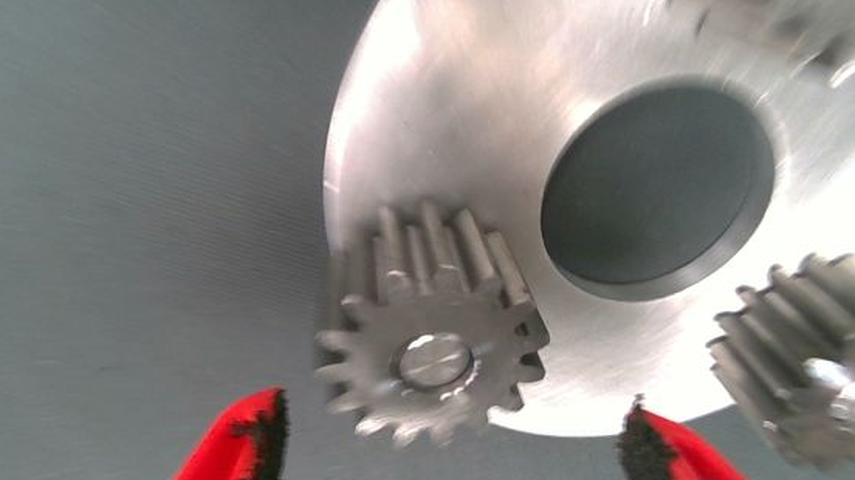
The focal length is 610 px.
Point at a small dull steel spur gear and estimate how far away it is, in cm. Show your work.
Position in the image: (436, 333)
Endpoints: (328, 362), (522, 277)
Apparent span = √((522 - 328)² + (362 - 277)²) = 212 px
Real span ≈ 3.8 cm
Depth = focal length × real span / apparent span = 610 × 3.8 / 212 = 10.9 cm
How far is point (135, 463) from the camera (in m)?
0.166
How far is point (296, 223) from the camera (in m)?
0.131
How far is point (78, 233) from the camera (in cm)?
12.8
